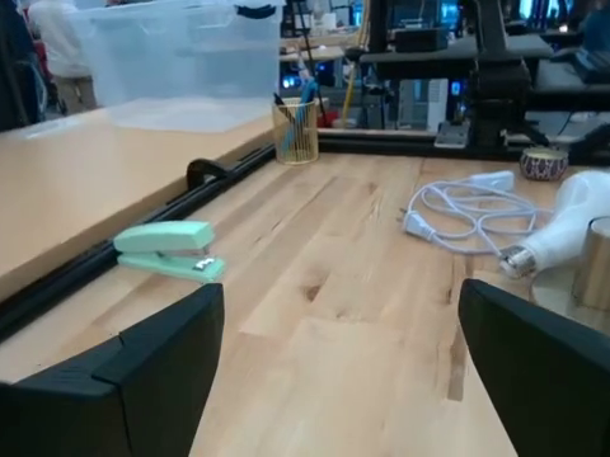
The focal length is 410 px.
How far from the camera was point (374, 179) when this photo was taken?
655 mm

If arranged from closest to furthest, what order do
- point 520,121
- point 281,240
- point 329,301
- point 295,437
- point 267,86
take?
point 295,437 < point 329,301 < point 281,240 < point 520,121 < point 267,86

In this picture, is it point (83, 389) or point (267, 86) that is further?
point (267, 86)

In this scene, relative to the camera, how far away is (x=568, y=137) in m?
0.659

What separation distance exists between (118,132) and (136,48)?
0.667 feet

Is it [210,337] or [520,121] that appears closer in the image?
[210,337]

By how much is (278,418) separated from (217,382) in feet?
0.182

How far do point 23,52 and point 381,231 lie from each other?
106.8cm

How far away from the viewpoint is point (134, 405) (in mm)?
61

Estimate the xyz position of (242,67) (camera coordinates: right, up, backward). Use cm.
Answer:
(-14.1, 36.1, -92.6)

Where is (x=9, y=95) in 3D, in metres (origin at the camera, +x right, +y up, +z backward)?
(-0.740, 0.332, -1.029)

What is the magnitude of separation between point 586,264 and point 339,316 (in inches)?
7.74

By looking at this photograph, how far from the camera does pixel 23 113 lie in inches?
41.71

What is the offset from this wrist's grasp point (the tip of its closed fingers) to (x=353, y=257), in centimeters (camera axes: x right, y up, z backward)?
(4.2, -1.1, -33.4)

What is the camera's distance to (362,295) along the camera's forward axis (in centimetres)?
37.9

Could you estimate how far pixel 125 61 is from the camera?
3.063 ft

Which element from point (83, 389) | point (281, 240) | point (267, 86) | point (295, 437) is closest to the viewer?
point (83, 389)

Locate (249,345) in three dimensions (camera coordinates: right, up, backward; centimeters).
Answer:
(-4.4, -9.3, -32.5)

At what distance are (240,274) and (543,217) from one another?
367 millimetres

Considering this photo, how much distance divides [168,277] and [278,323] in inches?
5.70

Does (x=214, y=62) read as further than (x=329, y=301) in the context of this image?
Yes

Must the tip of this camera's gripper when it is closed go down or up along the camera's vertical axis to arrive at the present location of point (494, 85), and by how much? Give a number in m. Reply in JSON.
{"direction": "up", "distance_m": 0.246}

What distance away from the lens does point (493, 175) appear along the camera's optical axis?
1.875 ft

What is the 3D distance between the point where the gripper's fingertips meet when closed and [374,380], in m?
0.201

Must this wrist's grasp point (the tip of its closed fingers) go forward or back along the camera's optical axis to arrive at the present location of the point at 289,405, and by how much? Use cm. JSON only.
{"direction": "forward", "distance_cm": 16.2}

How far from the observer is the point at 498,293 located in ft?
0.313

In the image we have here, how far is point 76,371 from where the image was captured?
61 millimetres
